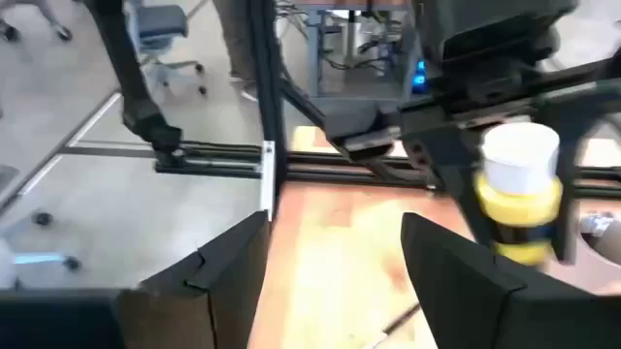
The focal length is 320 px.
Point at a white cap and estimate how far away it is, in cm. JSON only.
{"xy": [520, 143], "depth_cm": 13.6}
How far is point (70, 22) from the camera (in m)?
3.460
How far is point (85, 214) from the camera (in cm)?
166.0
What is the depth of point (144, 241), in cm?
154.2
